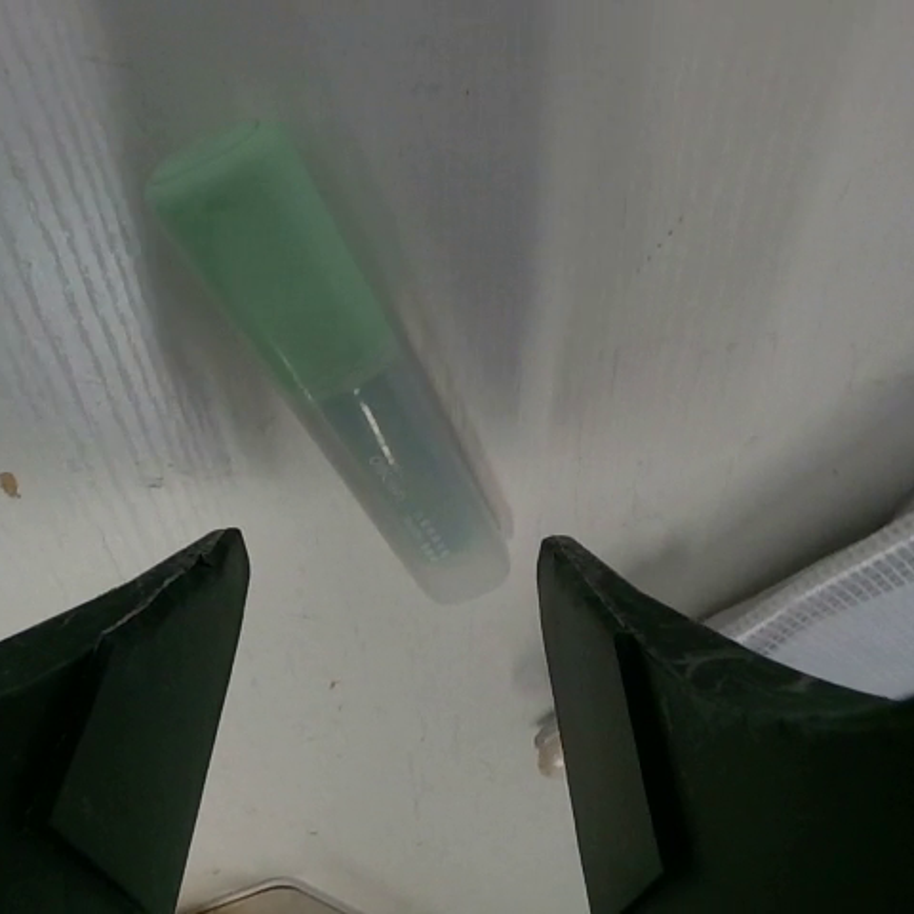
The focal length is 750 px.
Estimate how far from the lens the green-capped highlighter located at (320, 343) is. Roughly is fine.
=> About 0.13 m.
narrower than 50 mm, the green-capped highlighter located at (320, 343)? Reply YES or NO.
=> YES.
